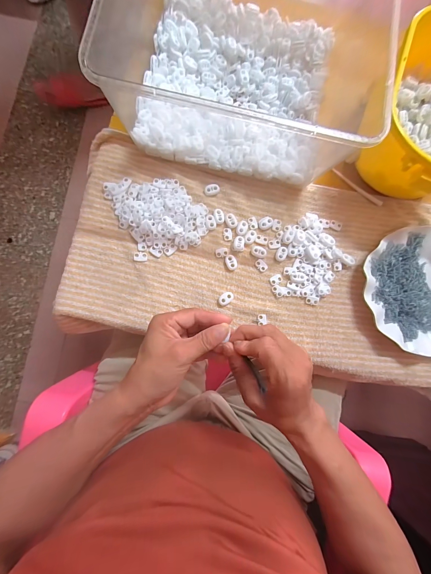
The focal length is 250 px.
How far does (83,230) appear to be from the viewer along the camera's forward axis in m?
0.35

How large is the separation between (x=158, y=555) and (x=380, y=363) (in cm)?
34.4

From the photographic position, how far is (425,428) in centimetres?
125.9

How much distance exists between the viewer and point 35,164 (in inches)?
33.77

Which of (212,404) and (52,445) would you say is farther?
(212,404)

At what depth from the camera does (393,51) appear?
0.26 metres

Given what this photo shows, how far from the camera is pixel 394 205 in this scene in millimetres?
395

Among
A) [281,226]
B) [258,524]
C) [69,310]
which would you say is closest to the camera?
[258,524]

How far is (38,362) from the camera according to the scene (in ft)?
2.58

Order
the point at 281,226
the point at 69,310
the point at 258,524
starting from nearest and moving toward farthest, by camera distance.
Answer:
the point at 258,524, the point at 69,310, the point at 281,226

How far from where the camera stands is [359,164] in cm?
37.3

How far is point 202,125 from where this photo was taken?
1.149 ft

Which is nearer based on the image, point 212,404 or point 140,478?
point 140,478

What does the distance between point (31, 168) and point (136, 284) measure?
2.716 feet

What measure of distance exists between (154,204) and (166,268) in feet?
0.30

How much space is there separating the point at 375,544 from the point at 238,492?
0.16m

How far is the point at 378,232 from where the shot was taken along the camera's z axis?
389 millimetres

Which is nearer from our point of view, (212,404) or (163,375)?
(163,375)

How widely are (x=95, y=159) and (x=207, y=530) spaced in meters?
0.46

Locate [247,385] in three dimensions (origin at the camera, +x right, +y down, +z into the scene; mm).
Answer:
(33, 102, 259)

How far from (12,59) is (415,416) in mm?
2543

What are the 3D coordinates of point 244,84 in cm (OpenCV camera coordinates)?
(4.4, -31.1, 38.2)

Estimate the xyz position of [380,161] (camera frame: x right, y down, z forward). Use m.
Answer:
(0.222, -0.169, 0.335)
